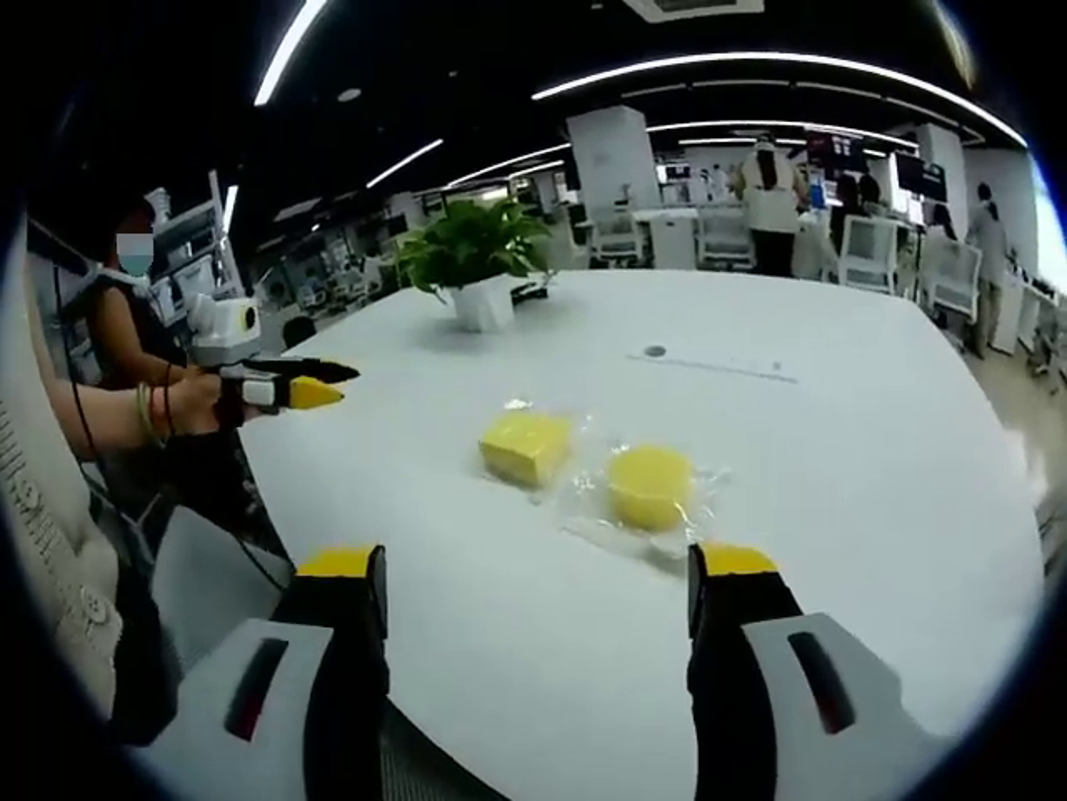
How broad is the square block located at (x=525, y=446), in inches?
4.0 inches
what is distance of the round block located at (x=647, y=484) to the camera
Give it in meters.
0.298 meters
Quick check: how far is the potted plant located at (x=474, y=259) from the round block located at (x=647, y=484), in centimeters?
64.7 centimeters
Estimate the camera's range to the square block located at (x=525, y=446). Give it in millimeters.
379 millimeters
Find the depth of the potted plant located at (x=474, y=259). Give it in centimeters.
75.5 centimeters
